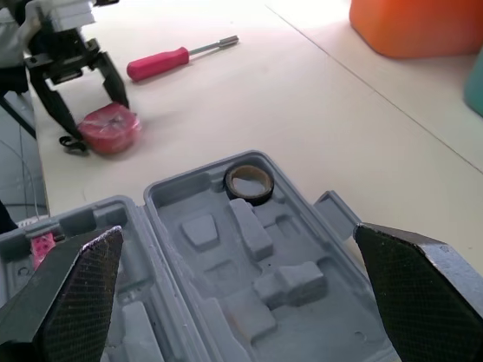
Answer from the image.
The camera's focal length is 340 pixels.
In this frame rotated by 180 degrees, is the small screwdriver seen at (152, 65) to the left or right of the tape roll seen at (248, 182)?
[A] left
[B] right
Answer:
[B]
Measured horizontally, which is nearer the left border of the photo: the small screwdriver seen at (152, 65) or the tape roll seen at (248, 182)?
[A] the small screwdriver
[B] the tape roll
Answer:
[A]
